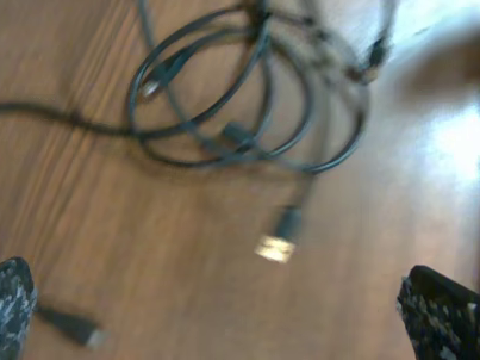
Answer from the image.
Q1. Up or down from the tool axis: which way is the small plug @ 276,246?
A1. Down.

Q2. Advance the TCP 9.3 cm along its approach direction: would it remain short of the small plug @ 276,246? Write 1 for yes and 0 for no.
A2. 1

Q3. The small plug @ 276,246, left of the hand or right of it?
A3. Right.

